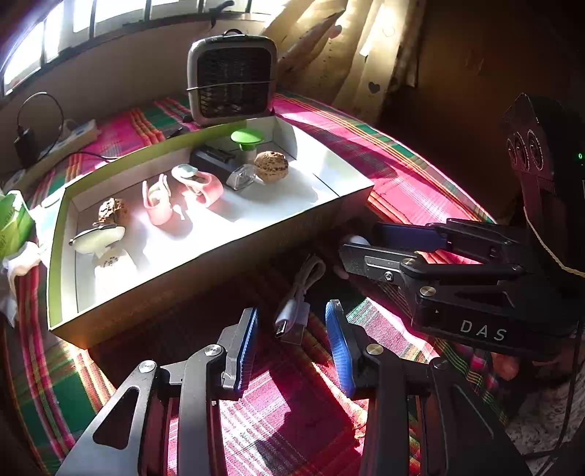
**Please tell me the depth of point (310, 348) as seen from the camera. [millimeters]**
120 mm.

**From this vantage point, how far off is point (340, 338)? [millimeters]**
86 mm.

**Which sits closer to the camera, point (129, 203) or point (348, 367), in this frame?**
Point (348, 367).

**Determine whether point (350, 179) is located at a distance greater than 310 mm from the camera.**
No.

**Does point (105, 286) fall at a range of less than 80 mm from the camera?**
No.

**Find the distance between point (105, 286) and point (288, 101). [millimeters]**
438 mm.

